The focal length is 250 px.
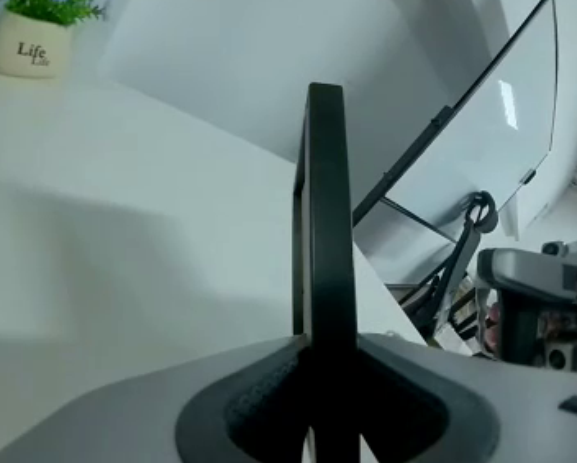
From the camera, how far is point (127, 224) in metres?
0.203

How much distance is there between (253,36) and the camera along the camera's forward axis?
0.524 meters

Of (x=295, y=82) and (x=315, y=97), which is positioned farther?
(x=295, y=82)

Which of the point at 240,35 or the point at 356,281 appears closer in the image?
the point at 356,281

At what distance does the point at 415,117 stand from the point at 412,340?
0.904 meters

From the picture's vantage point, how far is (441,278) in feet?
2.947

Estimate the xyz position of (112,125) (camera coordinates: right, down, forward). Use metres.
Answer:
(-0.237, -0.134, 0.282)

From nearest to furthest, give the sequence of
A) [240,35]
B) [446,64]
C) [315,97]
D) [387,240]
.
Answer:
[315,97]
[240,35]
[446,64]
[387,240]

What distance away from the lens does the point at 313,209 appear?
10.1 centimetres

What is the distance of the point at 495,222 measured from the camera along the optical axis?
0.952m

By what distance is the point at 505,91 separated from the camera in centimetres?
53.6

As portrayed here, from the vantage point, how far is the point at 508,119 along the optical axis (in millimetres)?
644

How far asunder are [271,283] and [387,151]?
916 mm

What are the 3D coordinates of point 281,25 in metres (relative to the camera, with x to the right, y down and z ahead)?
(-0.035, -0.529, 0.522)

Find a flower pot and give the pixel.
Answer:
[35,17]

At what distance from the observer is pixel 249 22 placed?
495 mm

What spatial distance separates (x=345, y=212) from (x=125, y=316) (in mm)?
155

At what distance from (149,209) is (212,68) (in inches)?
20.00
